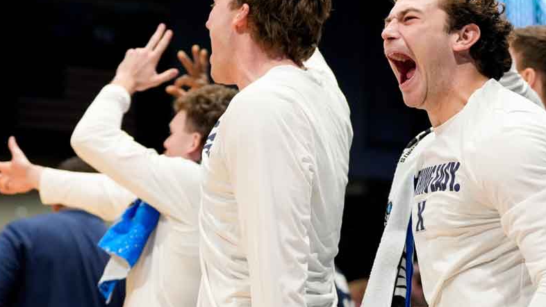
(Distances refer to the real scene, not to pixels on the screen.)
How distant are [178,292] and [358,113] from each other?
484 cm

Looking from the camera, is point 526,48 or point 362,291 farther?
point 362,291

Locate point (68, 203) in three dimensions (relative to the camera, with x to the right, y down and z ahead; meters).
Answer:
(-0.68, 0.17, 3.40)

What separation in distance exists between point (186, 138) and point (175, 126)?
73 mm

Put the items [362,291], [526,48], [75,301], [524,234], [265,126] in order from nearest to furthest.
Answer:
[524,234] → [265,126] → [526,48] → [75,301] → [362,291]

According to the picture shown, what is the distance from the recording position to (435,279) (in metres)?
1.96

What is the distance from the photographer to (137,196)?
302cm

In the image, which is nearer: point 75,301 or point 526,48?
point 526,48

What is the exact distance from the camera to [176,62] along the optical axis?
8.46 meters

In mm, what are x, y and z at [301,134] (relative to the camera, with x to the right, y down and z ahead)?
(59, -40, 2153)

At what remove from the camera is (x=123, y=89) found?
3.20m

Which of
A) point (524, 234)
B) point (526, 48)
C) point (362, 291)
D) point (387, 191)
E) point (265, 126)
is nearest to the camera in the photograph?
point (524, 234)

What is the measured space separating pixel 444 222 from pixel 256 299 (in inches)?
15.7

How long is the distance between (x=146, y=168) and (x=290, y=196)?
2.92 ft

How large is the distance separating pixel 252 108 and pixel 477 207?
1.70ft

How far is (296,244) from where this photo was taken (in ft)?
6.72

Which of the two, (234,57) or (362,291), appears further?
(362,291)

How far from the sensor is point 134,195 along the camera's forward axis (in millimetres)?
3374

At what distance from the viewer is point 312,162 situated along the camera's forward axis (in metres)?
2.15

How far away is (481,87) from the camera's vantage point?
2.08 metres

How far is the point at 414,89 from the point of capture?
2.08 metres

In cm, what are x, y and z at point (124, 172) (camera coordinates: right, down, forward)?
(-41, 5, 287)

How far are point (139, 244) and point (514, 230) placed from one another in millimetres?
1433
